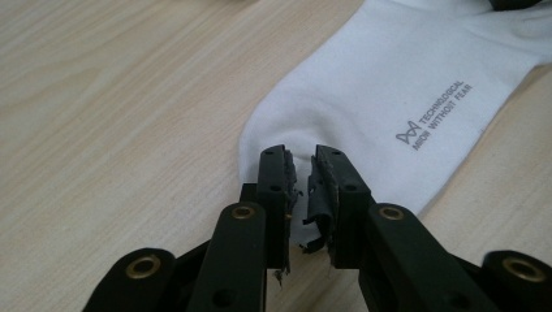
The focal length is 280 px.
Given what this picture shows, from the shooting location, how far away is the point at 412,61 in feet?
0.453

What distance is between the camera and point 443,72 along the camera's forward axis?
13.5 cm

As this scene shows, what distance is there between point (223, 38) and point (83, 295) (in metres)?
0.134

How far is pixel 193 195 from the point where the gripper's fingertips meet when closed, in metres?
0.046

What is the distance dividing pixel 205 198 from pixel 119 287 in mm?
65

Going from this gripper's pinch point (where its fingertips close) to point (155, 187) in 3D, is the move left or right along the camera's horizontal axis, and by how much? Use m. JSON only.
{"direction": "left", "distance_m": 0.061}

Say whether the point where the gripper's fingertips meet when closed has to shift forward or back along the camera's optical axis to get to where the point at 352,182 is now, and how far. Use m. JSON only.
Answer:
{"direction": "back", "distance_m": 0.036}

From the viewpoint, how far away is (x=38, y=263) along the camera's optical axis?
0.111 meters

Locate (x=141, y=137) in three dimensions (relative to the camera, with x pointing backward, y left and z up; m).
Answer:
(-0.132, 0.063, 0.009)

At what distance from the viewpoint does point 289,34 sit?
6.00 inches

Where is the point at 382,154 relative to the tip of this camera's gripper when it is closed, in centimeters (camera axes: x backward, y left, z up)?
(-0.2, -3.4, 0.8)

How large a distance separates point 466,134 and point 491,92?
1.07 inches

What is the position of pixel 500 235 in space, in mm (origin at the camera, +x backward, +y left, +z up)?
(-104, -83, -30)

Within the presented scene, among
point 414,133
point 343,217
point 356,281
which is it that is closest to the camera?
point 343,217

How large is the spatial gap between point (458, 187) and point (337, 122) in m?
0.056

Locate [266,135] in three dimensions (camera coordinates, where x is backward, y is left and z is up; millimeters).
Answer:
(-110, 4, 8)

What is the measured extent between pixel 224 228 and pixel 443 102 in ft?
0.382

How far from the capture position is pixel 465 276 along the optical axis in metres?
0.051

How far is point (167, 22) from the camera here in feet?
0.533

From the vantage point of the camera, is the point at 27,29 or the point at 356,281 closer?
the point at 356,281

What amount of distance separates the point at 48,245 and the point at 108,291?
8.8 cm

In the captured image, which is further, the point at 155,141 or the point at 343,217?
the point at 155,141

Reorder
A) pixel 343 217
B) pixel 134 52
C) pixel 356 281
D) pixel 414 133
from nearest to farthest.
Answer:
1. pixel 343 217
2. pixel 356 281
3. pixel 414 133
4. pixel 134 52

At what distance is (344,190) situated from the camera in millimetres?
74

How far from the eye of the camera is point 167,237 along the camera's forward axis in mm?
112

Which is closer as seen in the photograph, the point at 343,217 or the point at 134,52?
the point at 343,217

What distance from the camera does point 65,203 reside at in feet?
0.397
